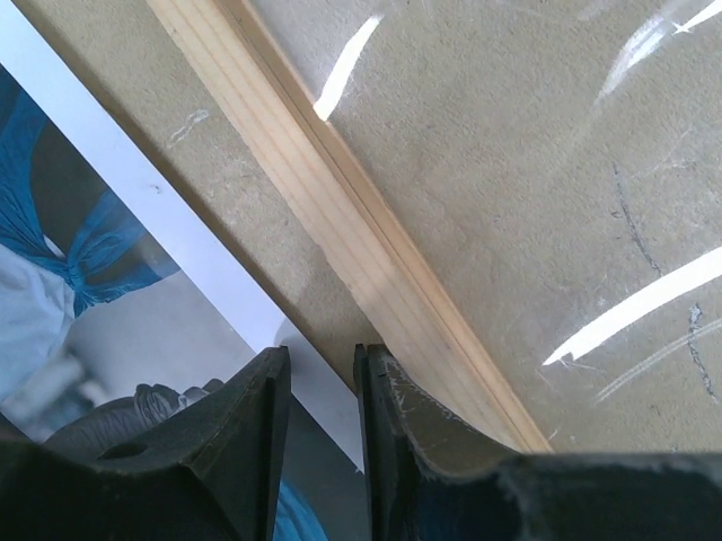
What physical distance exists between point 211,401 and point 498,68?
10.9 cm

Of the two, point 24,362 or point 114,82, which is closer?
point 114,82

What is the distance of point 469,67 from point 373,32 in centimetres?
2.8

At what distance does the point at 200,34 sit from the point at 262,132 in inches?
1.19

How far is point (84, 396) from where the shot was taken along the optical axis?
166 millimetres

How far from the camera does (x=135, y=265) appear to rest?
0.152 meters

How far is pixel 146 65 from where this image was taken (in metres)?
0.142

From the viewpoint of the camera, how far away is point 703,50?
122 mm

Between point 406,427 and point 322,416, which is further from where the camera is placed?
point 322,416

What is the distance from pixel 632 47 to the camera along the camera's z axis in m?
0.124

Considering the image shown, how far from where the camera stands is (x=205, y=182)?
146mm

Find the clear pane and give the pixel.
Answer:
[600,170]

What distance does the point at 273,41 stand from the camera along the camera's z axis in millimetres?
136

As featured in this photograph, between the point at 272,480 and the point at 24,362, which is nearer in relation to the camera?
the point at 272,480

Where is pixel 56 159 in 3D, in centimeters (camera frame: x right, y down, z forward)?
(-9.5, -3.5, 14.8)

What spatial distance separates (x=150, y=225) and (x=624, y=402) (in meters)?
0.152

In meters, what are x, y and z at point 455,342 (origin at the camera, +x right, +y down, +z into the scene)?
(0.027, 0.020, 0.139)

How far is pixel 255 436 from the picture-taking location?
93 mm
